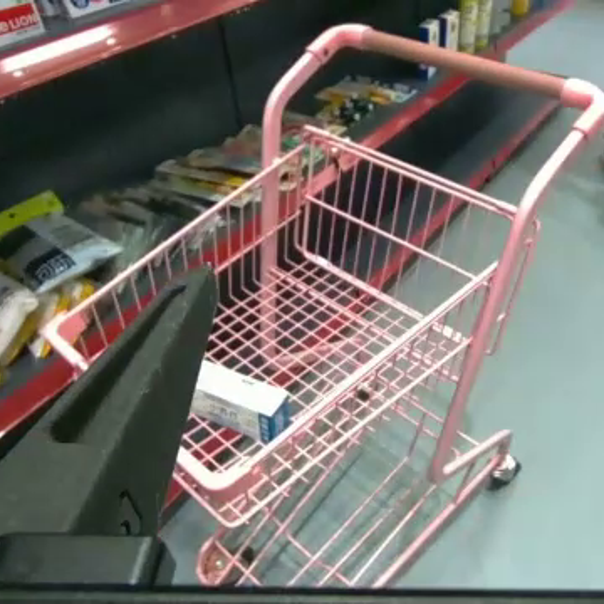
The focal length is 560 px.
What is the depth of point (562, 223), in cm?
181.9
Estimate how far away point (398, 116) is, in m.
1.369
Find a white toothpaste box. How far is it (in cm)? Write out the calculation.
Position in the image: (239, 401)
Opposite edges: (232, 427), (251, 377)
Apparent span = √((251 - 232)² + (427 - 377)²) = 53 px
Physical span ≈ 5.8 cm
Distance = focal length × physical span / apparent span = 560 × 5.8 / 53 = 61.3 cm
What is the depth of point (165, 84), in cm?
113.8
